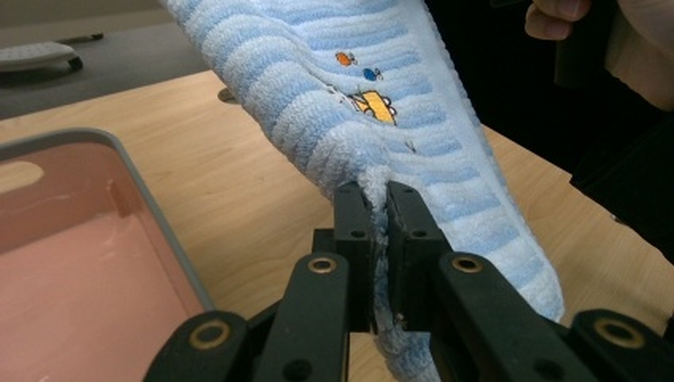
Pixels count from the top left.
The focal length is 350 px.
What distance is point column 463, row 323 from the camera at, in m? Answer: Roughly 0.060 m from the viewpoint.
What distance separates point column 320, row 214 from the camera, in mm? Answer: 341 mm, roughly.
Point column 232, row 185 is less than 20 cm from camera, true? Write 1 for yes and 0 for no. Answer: 0
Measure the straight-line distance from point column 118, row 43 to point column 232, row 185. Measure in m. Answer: My estimate is 1.918 m.
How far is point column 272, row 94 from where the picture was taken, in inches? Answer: Somewhere near 4.8 in.
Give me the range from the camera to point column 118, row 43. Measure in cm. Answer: It's 178.2 cm away.
